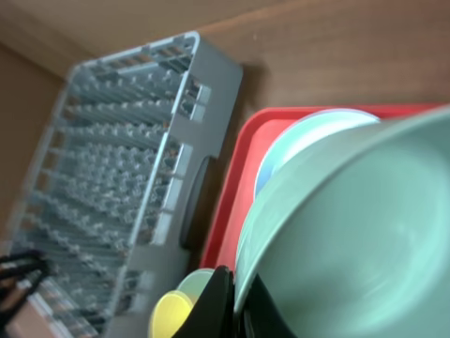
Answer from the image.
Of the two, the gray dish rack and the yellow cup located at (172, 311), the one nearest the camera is the yellow cup.
